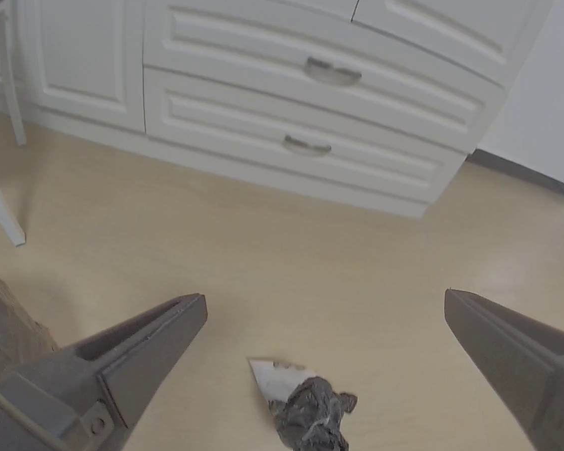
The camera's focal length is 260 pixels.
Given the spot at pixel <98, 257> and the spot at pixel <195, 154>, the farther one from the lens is the spot at pixel <195, 154>.
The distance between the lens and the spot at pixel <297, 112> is 51.2 cm.
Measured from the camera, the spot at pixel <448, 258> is 65.1 cm away.
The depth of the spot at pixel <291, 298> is 50.4 cm.
